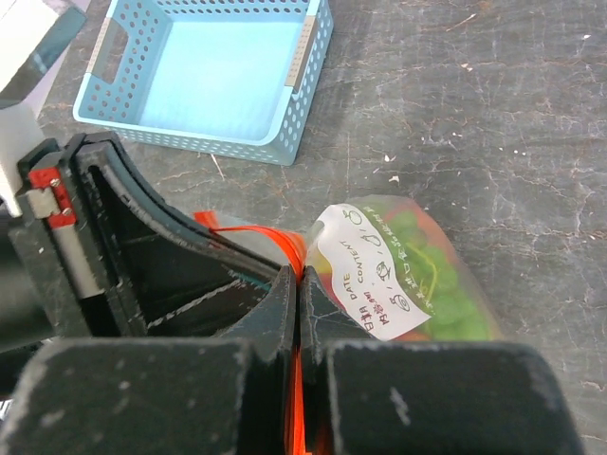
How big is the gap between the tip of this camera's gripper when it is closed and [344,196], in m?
0.268

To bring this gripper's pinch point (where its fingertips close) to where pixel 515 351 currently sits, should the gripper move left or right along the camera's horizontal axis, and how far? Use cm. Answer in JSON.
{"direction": "right", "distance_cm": 2.1}

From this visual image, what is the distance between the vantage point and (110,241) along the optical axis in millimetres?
133

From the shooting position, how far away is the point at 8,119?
116 mm

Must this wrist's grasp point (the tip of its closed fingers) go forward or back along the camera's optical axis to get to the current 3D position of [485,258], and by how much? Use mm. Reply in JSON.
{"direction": "forward", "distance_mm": 201}

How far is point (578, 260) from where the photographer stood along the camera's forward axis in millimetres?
325

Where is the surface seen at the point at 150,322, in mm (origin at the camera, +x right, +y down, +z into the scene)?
(-65, 40, 157)

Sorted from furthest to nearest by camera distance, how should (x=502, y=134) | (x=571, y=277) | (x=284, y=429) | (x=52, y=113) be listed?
(x=52, y=113)
(x=502, y=134)
(x=571, y=277)
(x=284, y=429)

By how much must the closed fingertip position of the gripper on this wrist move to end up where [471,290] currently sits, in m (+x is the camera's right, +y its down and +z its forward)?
(0.154, 0.039, 0.183)

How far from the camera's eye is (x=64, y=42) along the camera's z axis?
11.7cm

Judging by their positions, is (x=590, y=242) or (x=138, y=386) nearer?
(x=138, y=386)

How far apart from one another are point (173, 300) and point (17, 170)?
76 mm

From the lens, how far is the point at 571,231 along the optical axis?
0.331 metres

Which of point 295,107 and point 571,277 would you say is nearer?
point 571,277

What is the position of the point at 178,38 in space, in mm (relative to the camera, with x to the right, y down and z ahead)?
(-182, -279, 537)

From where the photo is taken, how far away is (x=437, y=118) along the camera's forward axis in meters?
0.391

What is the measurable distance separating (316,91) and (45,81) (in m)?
0.501

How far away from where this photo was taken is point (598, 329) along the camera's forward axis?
311mm

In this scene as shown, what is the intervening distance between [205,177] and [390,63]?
0.263 m

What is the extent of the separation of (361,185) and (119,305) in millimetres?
305

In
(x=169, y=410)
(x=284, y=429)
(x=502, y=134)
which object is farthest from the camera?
(x=502, y=134)

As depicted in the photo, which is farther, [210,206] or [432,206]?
[210,206]

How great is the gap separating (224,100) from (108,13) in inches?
7.30

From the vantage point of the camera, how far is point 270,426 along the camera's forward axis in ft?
0.186

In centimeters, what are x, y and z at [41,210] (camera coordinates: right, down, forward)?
(-8.3, -0.6, 11.6)

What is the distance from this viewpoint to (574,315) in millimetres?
318

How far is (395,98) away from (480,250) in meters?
0.189
